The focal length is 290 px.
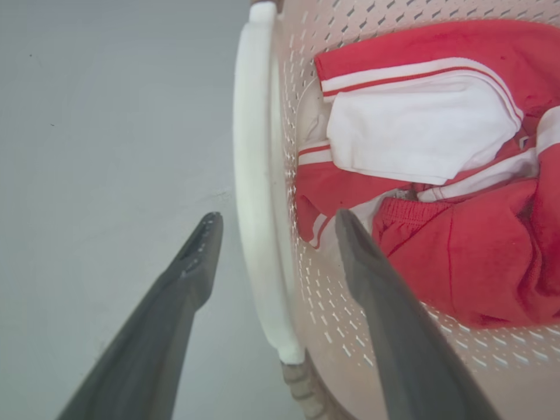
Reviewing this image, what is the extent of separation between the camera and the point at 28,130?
0.279m

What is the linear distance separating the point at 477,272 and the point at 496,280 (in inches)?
0.51

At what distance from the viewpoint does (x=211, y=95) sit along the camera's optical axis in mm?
262

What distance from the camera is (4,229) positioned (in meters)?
0.277

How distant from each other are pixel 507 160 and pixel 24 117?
440 mm

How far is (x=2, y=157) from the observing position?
0.929 feet

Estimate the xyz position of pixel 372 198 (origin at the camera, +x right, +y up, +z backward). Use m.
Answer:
(0.078, 0.010, -0.241)

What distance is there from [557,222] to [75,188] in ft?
1.331

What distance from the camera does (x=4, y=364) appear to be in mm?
287

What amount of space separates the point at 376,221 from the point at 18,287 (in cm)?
34.7

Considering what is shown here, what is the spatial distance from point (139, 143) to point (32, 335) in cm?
21.9

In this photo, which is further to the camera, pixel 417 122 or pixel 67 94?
pixel 67 94

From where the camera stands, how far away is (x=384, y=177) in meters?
0.231

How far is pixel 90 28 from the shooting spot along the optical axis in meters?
0.263

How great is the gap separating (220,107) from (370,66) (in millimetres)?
135

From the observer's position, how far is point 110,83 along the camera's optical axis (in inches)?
10.58

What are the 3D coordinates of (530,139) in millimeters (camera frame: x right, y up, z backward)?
(201, 57, -217)

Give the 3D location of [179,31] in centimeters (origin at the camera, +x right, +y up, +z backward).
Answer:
(-9.3, 16.6, -25.9)

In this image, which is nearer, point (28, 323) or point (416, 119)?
point (416, 119)

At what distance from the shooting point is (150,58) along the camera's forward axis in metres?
0.263

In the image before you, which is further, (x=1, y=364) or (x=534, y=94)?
(x=1, y=364)
